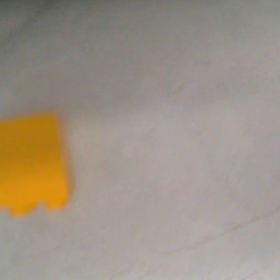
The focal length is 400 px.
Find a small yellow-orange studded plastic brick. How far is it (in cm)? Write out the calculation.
Pixel: (26, 163)
Edge pixels: (21, 118), (36, 207)
Size in pixels = √((36 - 21)² + (207 - 118)²) = 90 px
True size ≈ 4.0 cm
Distance from the camera = focal length · true size / size in pixels = 400 · 4.0 / 90 = 17.8 cm
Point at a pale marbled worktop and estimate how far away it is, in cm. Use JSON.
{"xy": [278, 149], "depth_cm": 21.9}
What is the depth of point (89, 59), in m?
0.206
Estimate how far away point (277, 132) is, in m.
0.218
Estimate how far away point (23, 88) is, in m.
0.203
